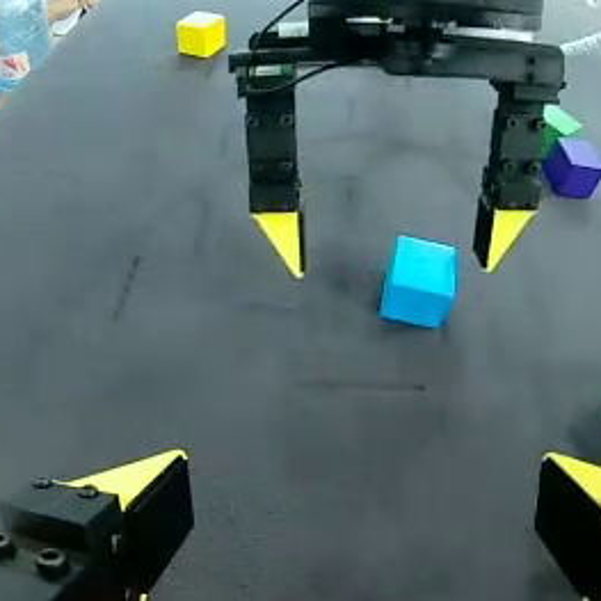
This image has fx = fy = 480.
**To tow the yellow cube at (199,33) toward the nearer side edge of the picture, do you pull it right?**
no

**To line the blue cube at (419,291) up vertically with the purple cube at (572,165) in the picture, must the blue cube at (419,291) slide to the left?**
no

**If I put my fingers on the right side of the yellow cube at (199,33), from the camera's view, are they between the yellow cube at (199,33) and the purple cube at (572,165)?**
yes

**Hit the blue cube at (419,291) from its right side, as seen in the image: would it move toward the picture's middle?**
yes

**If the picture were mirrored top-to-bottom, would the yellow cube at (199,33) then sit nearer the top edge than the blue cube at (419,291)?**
no

